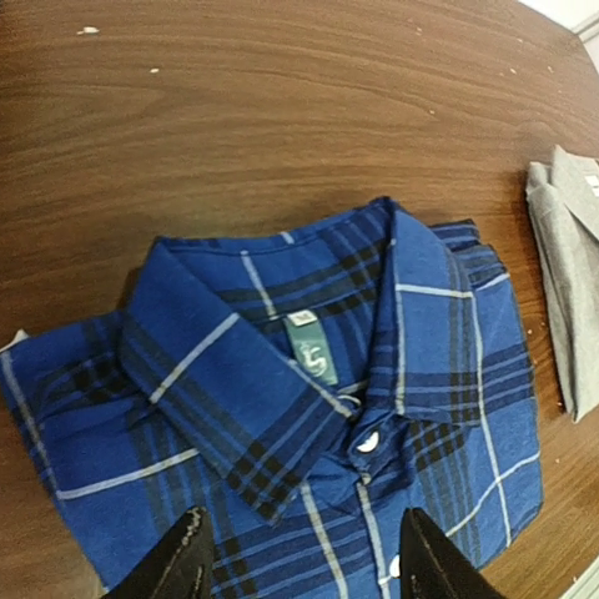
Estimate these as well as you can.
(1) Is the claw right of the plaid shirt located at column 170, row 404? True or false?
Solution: true
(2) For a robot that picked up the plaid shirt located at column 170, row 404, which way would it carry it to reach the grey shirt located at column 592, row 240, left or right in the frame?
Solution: right
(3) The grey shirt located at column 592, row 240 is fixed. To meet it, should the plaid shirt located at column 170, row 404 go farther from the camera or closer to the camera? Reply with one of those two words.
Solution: farther
